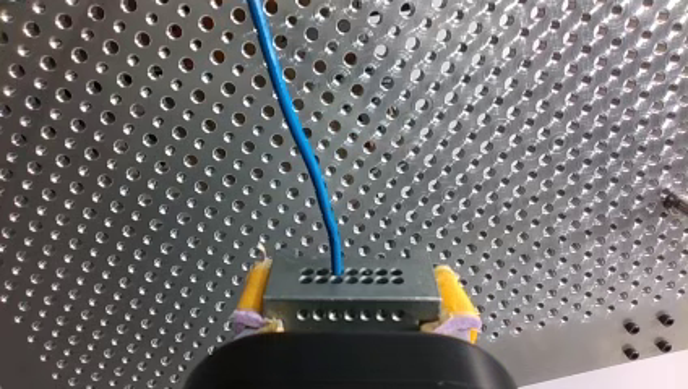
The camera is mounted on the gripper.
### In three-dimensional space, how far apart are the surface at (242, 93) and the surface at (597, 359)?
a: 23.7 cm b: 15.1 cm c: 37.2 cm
c

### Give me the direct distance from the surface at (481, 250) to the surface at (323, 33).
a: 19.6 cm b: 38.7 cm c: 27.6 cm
a

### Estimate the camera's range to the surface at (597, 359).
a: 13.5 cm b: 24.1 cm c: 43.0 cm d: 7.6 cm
c

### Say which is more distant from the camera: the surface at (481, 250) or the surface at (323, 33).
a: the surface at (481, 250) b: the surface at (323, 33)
a

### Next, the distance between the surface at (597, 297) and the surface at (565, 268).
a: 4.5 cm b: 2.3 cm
a

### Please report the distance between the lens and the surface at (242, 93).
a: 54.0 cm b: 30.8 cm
b

